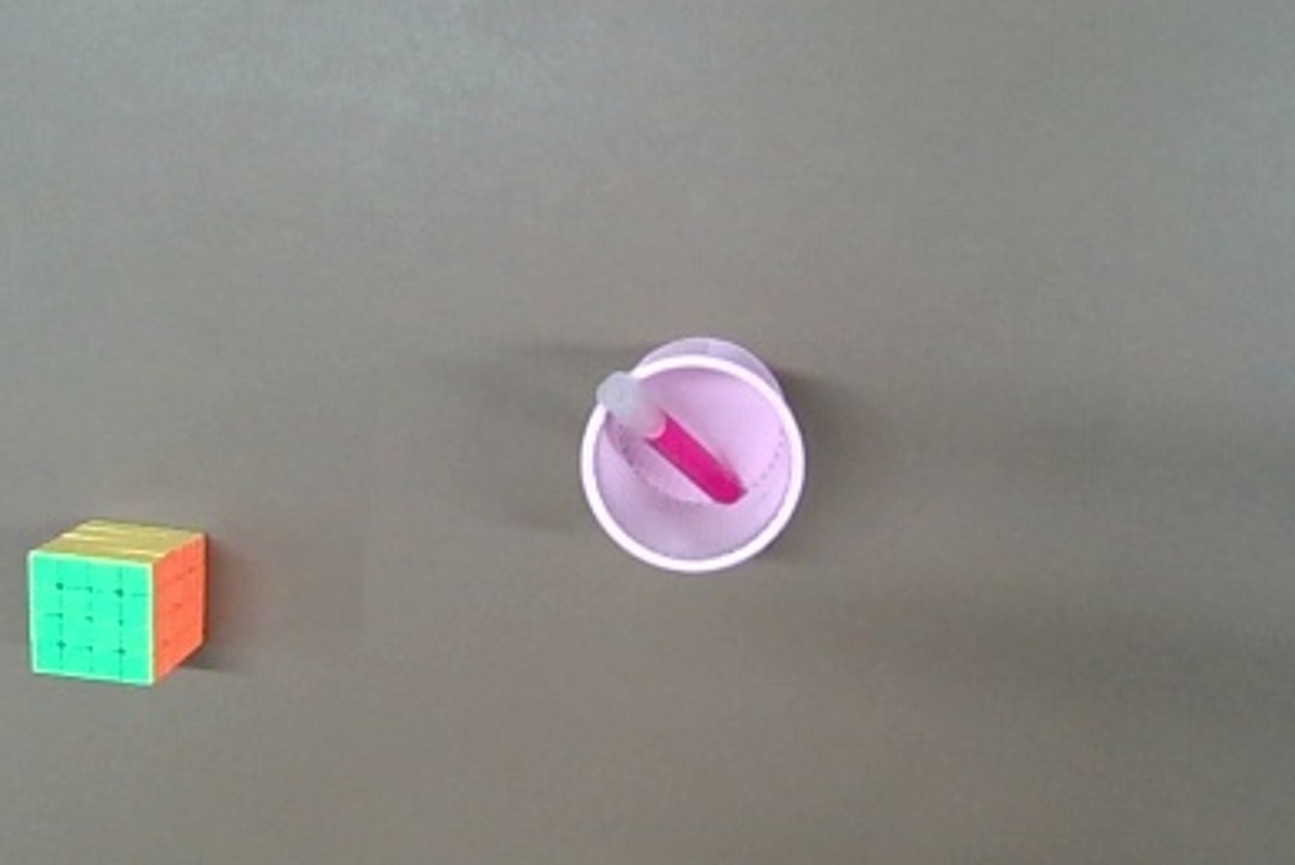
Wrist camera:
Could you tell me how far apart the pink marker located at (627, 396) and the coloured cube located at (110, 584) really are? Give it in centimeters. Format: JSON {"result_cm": 26.6}
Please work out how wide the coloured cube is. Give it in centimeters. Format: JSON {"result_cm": 7.8}
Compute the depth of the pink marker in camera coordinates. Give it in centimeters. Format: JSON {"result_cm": 50.7}
